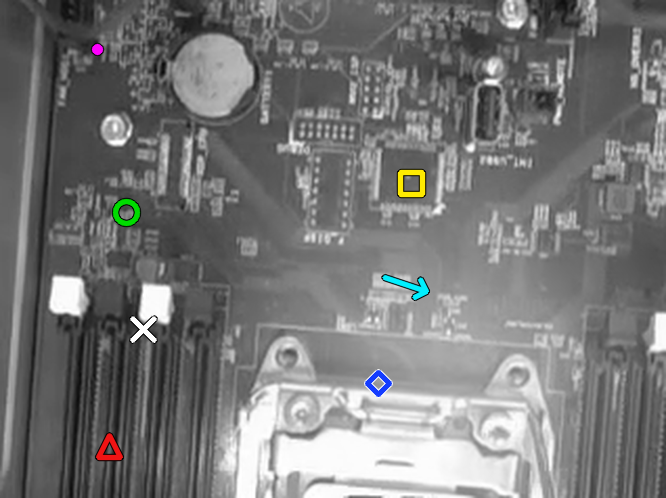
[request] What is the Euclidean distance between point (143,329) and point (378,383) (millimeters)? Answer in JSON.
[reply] {"estimate_mm": 57}
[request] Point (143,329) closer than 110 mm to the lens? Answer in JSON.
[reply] {"estimate": false}
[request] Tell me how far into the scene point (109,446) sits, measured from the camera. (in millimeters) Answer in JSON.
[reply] {"estimate_mm": 204}
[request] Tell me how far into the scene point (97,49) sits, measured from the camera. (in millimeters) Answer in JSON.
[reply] {"estimate_mm": 203}
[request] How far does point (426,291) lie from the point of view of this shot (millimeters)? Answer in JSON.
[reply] {"estimate_mm": 202}
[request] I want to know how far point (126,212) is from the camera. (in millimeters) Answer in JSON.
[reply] {"estimate_mm": 204}
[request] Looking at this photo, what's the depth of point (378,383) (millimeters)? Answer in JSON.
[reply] {"estimate_mm": 201}
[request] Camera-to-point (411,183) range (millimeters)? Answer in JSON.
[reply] {"estimate_mm": 201}
